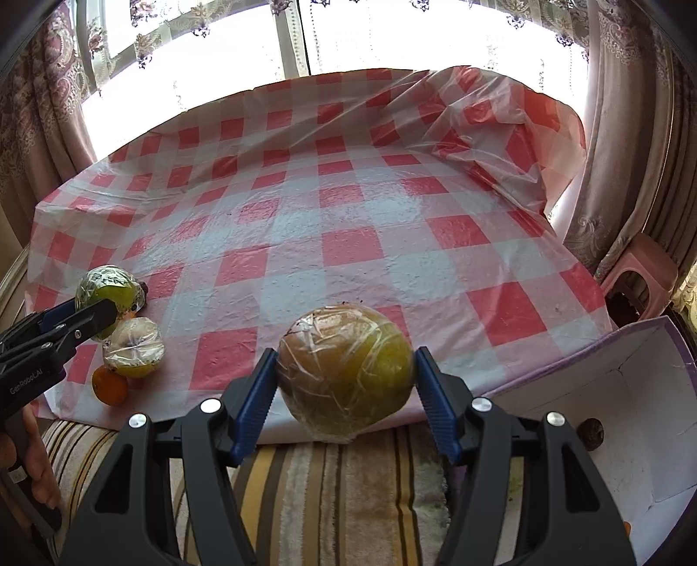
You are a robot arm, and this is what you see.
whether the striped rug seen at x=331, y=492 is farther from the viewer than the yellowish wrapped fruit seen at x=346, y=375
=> Yep.
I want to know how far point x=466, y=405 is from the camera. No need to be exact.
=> 7 centimetres.
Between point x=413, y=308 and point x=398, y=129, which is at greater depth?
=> Point x=398, y=129.
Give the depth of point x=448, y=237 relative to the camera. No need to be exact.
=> 26 centimetres.
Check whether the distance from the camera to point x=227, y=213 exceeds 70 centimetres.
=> Nope.
